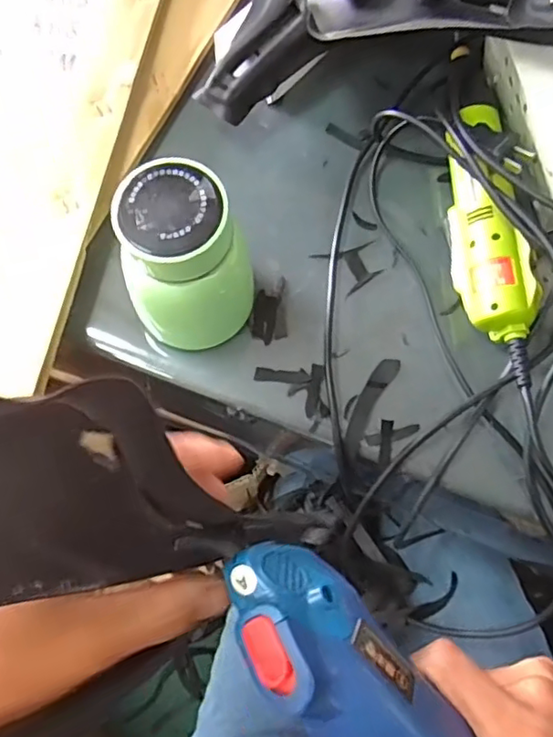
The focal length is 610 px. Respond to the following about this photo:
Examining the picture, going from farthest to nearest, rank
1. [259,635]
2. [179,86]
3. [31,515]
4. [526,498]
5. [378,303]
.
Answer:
[179,86] → [378,303] → [526,498] → [259,635] → [31,515]

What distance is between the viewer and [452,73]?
1.518ft

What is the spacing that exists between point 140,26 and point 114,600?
0.447m

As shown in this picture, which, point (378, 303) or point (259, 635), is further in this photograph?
point (378, 303)

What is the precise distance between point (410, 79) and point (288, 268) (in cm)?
18.9

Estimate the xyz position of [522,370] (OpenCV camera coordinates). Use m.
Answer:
(0.158, 0.001, 0.389)

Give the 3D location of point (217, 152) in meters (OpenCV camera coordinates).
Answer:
(-0.047, -0.172, 0.475)

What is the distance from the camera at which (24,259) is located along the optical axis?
423mm

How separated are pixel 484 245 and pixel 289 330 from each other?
14.5cm

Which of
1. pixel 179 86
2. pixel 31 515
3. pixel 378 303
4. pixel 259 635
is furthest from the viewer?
pixel 179 86

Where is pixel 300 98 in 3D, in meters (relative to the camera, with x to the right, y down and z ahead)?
(0.020, -0.225, 0.497)

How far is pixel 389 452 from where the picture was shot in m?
0.405

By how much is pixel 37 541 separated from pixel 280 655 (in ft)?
0.288

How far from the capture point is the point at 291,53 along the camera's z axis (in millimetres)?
451

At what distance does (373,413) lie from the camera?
410 mm

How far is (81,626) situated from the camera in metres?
0.200

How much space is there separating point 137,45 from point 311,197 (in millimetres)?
186

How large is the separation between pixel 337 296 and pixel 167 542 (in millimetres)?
268

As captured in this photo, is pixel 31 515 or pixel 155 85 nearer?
pixel 31 515

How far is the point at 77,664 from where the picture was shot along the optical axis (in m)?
0.197

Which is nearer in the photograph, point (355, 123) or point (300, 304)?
point (300, 304)

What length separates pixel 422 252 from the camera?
17.58 inches

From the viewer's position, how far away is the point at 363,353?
1.397 ft
